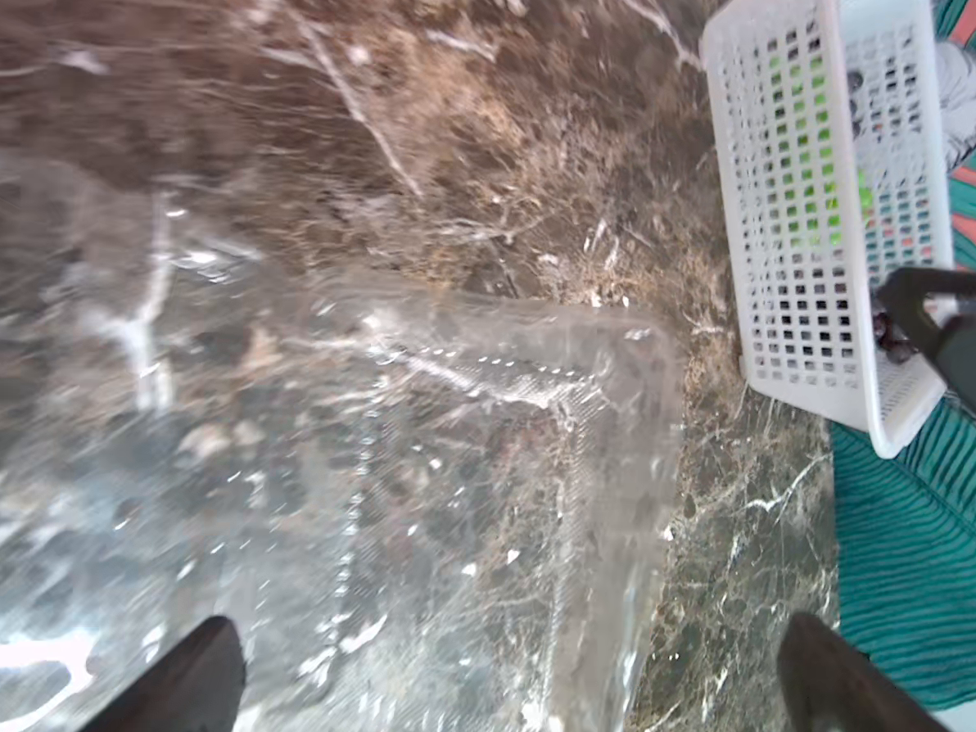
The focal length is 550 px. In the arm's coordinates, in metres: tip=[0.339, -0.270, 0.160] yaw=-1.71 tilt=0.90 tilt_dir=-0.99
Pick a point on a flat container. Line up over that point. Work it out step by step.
Flat container: pixel (413, 449)
Where the gripper would land: (235, 504)
Error right in the picture ≈ 0.074 m
Error up in the picture ≈ 0.011 m
Picture right, in the arm's axes = (cos(yaw), sin(yaw)) = (cos(-1.71), sin(-1.71)) = (-0.139, -0.990)
Picture up, in the arm's axes = (-sin(yaw), cos(yaw)) = (0.990, -0.139)
Move = error right × picture right + error up × picture up = 0.074 × (-0.139, -0.990) + 0.011 × (0.990, -0.139) = (0.001, -0.075) m
Goal = tip + move = (0.339, -0.270) + (0.001, -0.075) = (0.340, -0.345) m
Distance to move = √(0.001² + (-0.075)²) = 0.075 m
Lined up already (within 0.02 m)? 0.075 ≥ 0.02, so no
